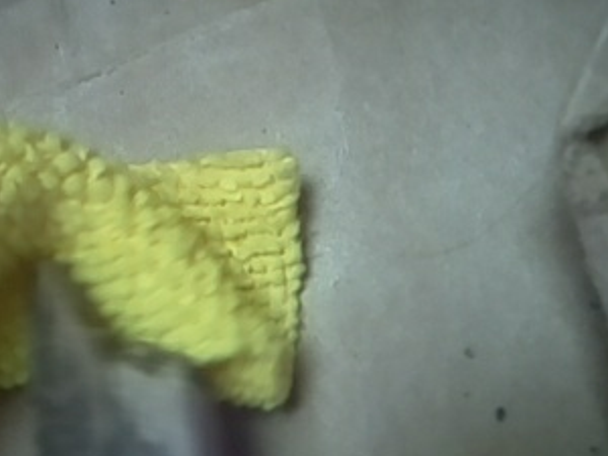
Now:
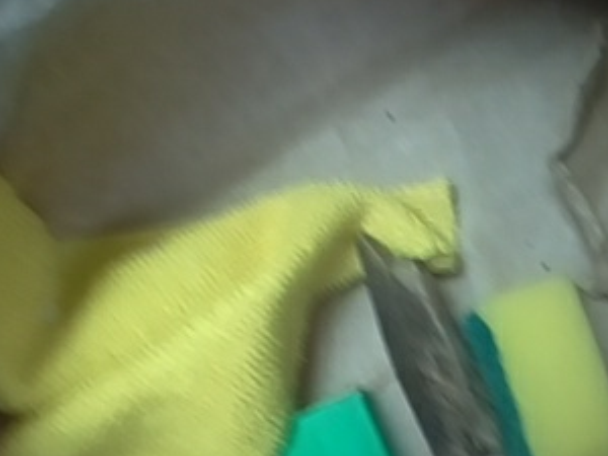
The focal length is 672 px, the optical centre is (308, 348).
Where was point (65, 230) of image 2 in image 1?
out of view
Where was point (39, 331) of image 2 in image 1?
out of view
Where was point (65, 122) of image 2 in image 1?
out of view
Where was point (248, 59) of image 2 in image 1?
out of view
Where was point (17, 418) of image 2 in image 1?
out of view
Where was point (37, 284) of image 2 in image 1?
out of view
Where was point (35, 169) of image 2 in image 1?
out of view
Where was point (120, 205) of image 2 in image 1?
out of view
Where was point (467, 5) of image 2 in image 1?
out of view
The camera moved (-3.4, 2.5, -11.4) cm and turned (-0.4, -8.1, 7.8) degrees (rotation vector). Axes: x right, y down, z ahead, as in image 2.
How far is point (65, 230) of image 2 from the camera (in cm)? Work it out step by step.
In image 1: out of view, so can't triangulate
Estimated depth ≈ 20.0 cm
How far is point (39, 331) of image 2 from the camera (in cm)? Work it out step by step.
In image 1: out of view, so can't triangulate
Estimated depth ≈ 18.0 cm
